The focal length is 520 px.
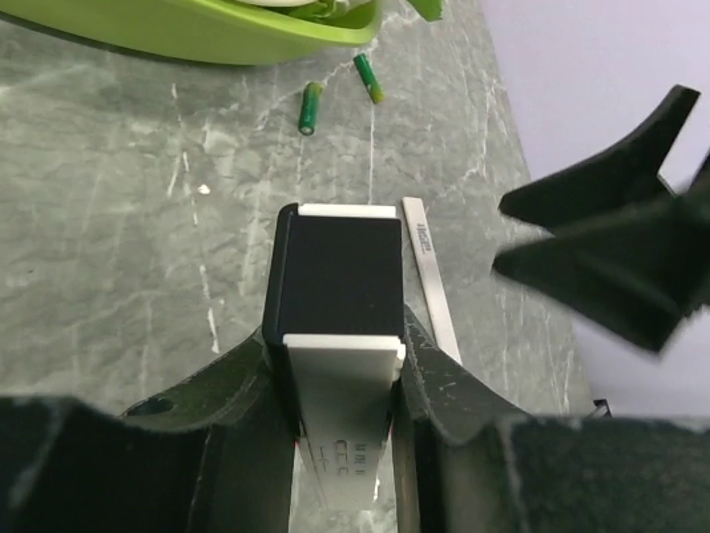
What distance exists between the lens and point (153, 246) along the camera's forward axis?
9.80 inches

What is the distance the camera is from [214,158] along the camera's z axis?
0.292 meters

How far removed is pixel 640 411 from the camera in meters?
0.713

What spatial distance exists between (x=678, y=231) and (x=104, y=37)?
265 millimetres

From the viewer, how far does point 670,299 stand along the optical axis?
0.211 m

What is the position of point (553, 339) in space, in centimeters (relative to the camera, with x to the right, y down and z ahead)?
(25.2, 9.2, 65.3)

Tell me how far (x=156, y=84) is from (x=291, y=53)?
80 mm

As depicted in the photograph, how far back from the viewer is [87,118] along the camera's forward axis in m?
0.239

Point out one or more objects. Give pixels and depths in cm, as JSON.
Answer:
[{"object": "remote control", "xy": [334, 290], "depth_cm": 8.7}, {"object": "green bowl", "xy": [148, 23], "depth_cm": 22.7}]

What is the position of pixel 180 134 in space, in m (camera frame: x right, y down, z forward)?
(-0.093, -0.070, 0.278)

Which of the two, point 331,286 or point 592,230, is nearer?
point 331,286

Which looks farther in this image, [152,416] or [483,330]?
[483,330]

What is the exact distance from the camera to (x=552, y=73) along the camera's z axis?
2.546 ft

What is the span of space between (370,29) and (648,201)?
0.191 metres

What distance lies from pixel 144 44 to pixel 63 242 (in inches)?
4.22

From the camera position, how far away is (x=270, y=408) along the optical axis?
9.6 cm

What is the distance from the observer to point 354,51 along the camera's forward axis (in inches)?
17.61
